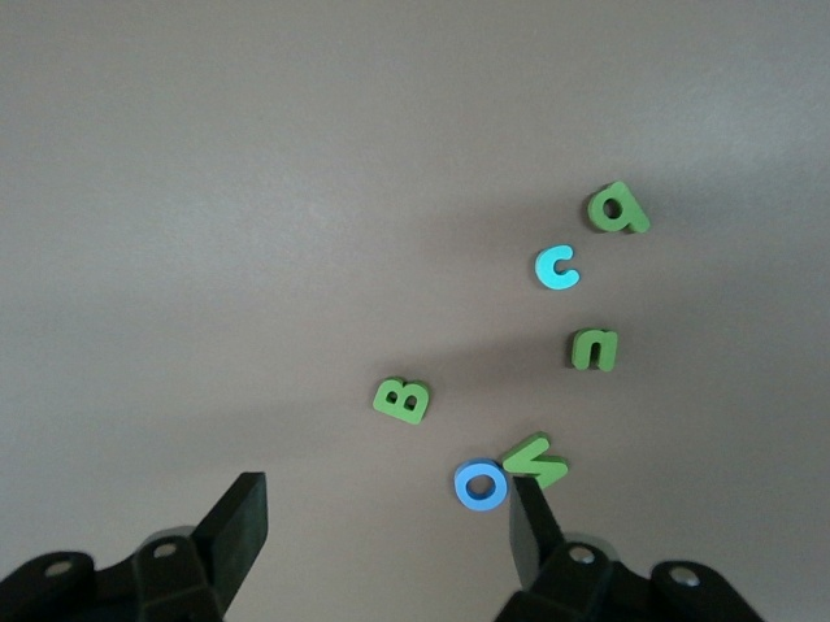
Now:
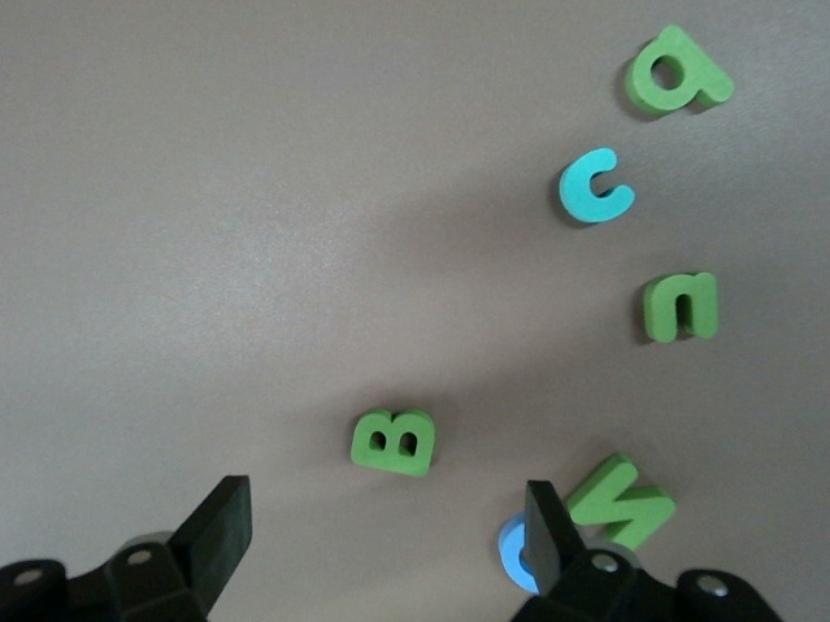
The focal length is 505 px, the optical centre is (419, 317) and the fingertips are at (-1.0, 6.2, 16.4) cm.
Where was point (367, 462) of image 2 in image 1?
[382, 409]
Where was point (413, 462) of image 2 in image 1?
[412, 415]
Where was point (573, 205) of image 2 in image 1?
[542, 275]
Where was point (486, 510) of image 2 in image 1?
[450, 454]
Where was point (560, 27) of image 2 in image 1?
[555, 165]
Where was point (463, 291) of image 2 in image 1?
[463, 312]
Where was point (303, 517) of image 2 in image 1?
[332, 437]
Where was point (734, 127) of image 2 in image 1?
[646, 248]
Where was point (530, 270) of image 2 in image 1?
[508, 309]
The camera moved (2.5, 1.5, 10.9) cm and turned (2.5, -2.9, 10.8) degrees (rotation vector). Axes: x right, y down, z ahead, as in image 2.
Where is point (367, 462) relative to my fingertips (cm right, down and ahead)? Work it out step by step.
In image 1: (382, 409)
Lens distortion: small
Corrected for the turn = (382, 409) rotated by (-2.5, 2.9, -10.8) degrees = (427, 435)
Disparity in x = 427 - 367 = 60 px
Pixels from centre = 427 - 419 = 8 px
Depth = (focal length * move right - pixels from centre * move ahead) / disparity = (505 * 2.5 - 8 * 10.9) / 60 = (1262.5 - 87.2) / 60 = 1175.3 / 60 = 19.6 cm
Right of the camera = (x - centre x) * depth / focal length = (367 - 419) * 19.6 / 505 = -2.0 cm
Down from the camera = (y - centre y) * depth / focal length = (462 - 317) * 19.6 / 505 = 5.6 cm
Offset = (right, down, depth) - fingertips = (-2.0, 5.6, 19.6) - (-1.0, 6.2, 16.4) = (-1.0, -0.6, 3.2) cm
Between the fingers? no
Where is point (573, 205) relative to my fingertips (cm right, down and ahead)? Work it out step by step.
In image 1: (542, 275)
Lens distortion: small
Corrected for the turn = (542, 275) rotated by (-2.5, 2.9, -10.8) degrees = (561, 272)
Disparity in y = 272 - 205 = 67 px
Pixels from centre = 272 - 317 = -45 px
Depth = (focal length * move down - pixels from centre * move ahead) / disparity = (505 * 1.5 - (-45) * 10.9) / 67 = (757.5 - (-490.5)) / 67 = 1248 / 67 = 18.6 cm
Right of the camera = (x - centre x) * depth / focal length = (573 - 419) * 18.6 / 505 = 5.7 cm
Down from the camera = (y - centre y) * depth / focal length = (205 - 317) * 18.6 / 505 = -4.1 cm
Offset = (right, down, depth) - fingertips = (5.7, -4.1, 18.6) - (-1.0, 6.2, 16.4) = (6.7, -10.3, 2.2) cm
Between the fingers? no
